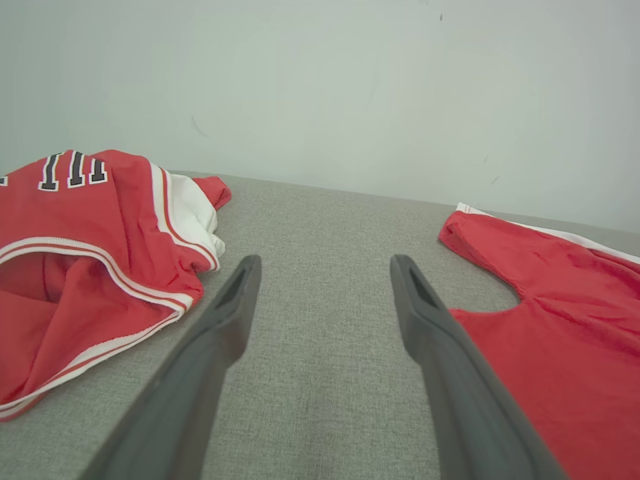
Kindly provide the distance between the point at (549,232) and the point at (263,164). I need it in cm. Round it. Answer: 46 cm
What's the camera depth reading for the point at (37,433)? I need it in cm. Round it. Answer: 17 cm
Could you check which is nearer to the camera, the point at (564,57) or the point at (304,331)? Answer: the point at (304,331)
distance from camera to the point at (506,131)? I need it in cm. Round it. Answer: 56 cm
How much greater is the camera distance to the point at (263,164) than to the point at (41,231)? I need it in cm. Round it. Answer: 41 cm
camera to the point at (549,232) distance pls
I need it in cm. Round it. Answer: 38 cm
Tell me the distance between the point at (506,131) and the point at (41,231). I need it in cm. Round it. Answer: 65 cm
